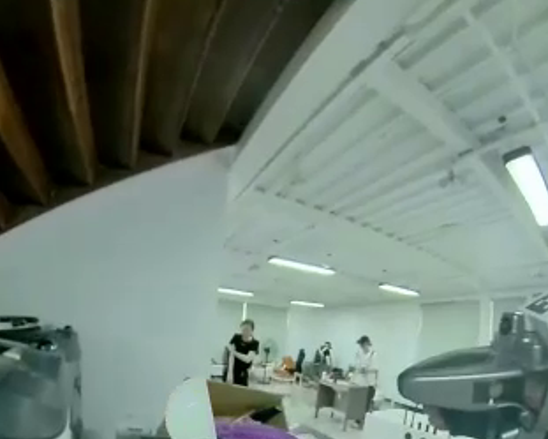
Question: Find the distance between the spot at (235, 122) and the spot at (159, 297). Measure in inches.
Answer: 51.1 inches

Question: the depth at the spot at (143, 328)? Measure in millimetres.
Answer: 1299 millimetres

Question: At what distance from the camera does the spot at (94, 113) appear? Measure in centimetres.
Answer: 110.2 centimetres

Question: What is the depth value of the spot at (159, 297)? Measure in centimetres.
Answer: 141.7 centimetres

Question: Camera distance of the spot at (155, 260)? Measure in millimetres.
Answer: 1478 millimetres

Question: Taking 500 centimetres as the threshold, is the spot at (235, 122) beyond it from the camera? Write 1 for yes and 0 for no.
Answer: 0

